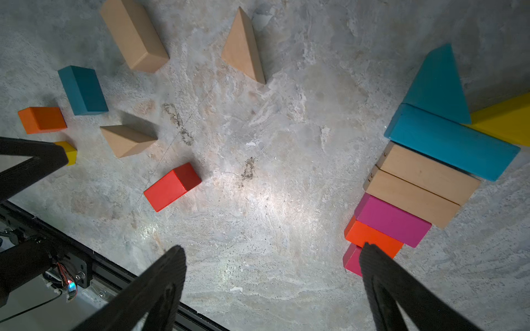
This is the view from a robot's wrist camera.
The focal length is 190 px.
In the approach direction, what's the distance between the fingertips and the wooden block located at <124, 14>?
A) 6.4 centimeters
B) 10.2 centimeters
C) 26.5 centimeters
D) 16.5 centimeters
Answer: D
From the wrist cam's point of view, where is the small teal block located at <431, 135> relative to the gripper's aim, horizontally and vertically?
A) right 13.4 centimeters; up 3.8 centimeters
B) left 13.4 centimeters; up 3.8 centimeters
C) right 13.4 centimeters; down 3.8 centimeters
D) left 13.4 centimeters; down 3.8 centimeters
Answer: A
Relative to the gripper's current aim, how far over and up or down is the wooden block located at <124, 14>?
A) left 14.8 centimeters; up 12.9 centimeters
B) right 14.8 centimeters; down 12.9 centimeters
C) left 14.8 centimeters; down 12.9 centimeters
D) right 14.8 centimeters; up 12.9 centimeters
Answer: A
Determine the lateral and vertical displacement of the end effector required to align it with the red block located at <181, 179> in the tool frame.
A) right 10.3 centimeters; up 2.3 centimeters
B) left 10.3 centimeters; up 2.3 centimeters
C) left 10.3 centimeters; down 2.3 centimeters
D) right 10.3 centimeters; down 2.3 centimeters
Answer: C
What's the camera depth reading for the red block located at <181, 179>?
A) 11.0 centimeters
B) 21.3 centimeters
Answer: B
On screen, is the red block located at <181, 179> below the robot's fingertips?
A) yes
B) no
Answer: B
